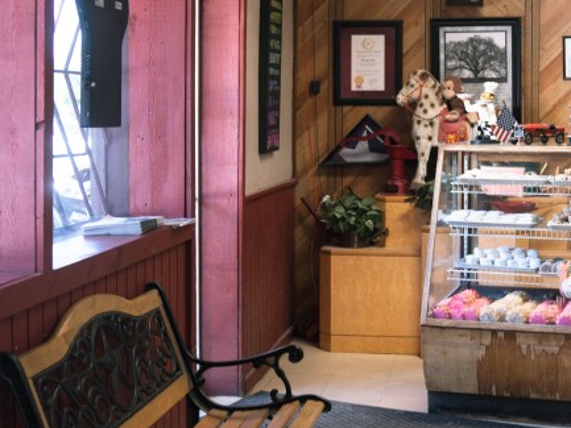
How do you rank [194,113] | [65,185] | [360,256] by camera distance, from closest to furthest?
1. [65,185]
2. [194,113]
3. [360,256]

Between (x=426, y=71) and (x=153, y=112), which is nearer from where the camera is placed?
(x=153, y=112)

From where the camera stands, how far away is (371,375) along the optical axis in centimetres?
642

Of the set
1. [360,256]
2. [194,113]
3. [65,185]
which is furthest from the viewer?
[360,256]

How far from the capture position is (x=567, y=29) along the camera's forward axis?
733 cm

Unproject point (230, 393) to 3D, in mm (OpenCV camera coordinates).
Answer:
(-296, 963, 5951)

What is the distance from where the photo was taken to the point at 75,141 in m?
4.53

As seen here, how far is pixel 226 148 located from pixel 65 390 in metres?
2.67

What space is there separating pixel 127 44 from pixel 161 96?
0.89 feet

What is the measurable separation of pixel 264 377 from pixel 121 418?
9.62ft

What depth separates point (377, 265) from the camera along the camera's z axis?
22.7ft

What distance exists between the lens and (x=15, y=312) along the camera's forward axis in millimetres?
3096

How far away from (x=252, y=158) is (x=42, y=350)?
3138mm

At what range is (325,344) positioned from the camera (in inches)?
279

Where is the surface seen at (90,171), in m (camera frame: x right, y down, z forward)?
(-0.82, -0.18, 4.67)

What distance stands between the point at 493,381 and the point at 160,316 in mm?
2041

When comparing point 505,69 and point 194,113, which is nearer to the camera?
point 194,113

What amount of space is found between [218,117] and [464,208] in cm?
138

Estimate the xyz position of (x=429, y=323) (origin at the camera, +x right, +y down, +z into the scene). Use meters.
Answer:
(0.71, 0.54, 5.42)

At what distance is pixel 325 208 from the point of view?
23.3 ft

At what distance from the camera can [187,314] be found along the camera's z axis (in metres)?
4.85

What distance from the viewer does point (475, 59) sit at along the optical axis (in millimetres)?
7382
